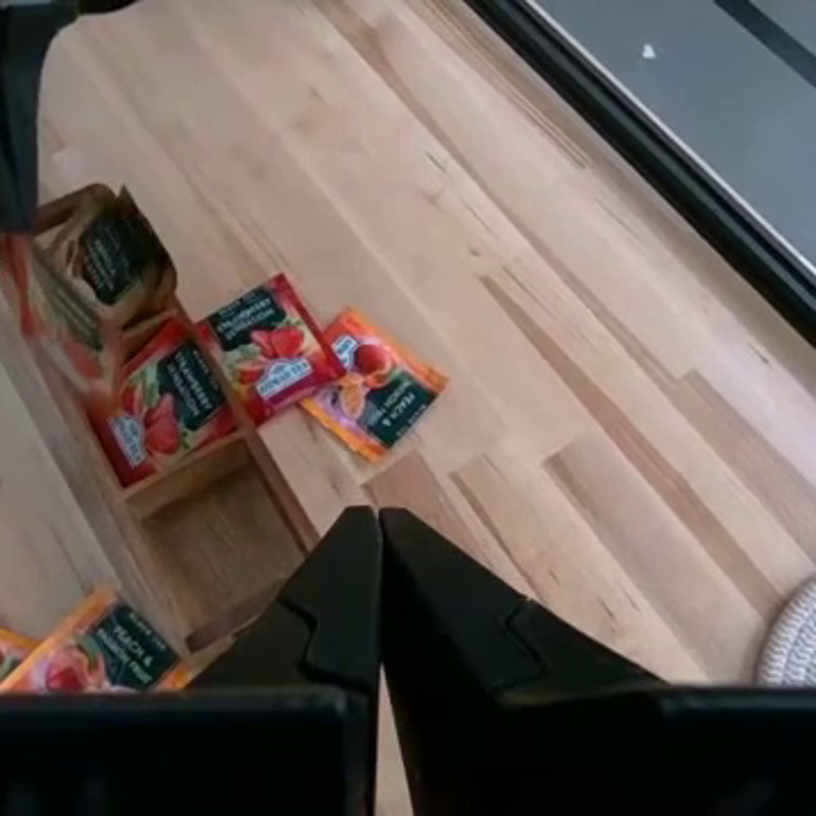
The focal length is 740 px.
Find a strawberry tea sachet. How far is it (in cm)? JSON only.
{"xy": [372, 406], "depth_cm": 41.2}
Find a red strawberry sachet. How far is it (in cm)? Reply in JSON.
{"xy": [261, 332], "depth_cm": 42.5}
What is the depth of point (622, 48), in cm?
169.2
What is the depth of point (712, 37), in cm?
170.7
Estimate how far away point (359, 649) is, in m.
0.064
